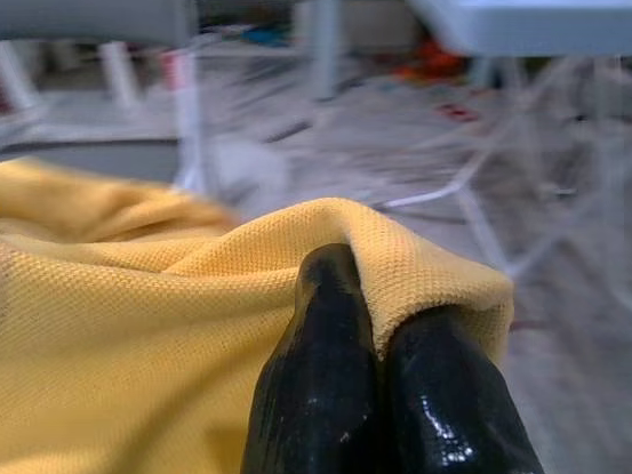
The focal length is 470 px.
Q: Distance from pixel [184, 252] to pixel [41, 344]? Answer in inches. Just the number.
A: 1.5
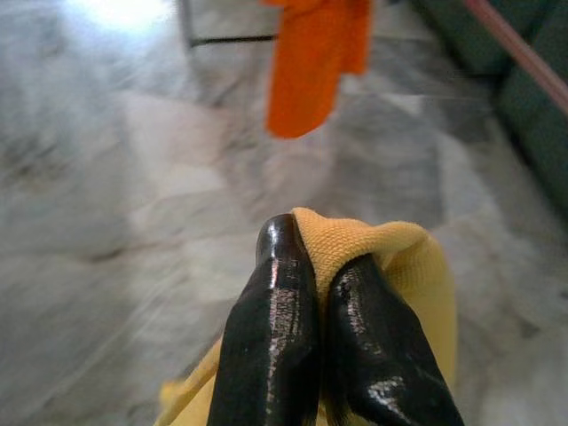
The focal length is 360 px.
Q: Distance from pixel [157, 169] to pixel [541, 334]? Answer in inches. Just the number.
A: 39.4
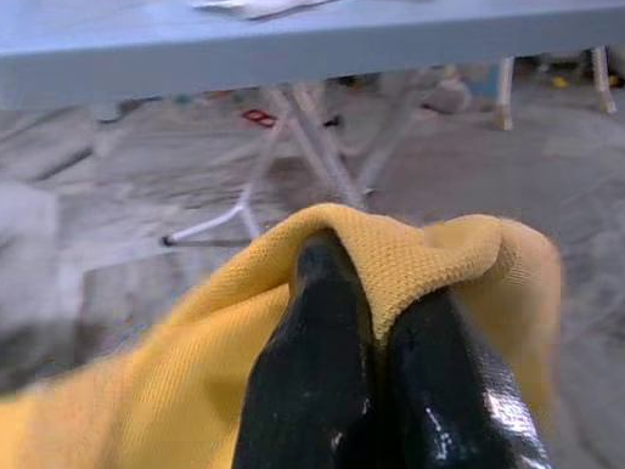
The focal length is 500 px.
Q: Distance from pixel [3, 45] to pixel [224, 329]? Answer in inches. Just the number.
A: 13.4
